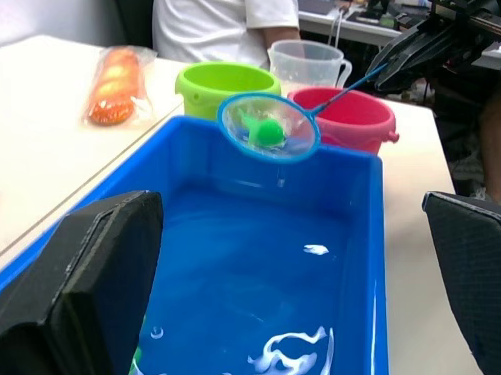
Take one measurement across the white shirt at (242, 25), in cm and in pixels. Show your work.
Real span ~ 34.8 cm
Endpoints: (153, 25), (297, 25)
Span in the image = 297 - 153 = 144 px
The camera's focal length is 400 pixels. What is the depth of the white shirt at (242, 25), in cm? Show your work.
Distance from the camera = focal length * real span / span in the image = 400 * 34.8 / 144 = 96.7 cm
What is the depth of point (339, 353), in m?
0.246
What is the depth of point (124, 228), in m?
0.070
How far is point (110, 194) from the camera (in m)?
0.263
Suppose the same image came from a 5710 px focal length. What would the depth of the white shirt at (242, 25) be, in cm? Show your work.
Distance from the camera = focal length * real span / span in the image = 5710 * 34.8 / 144 = 1379.9 cm
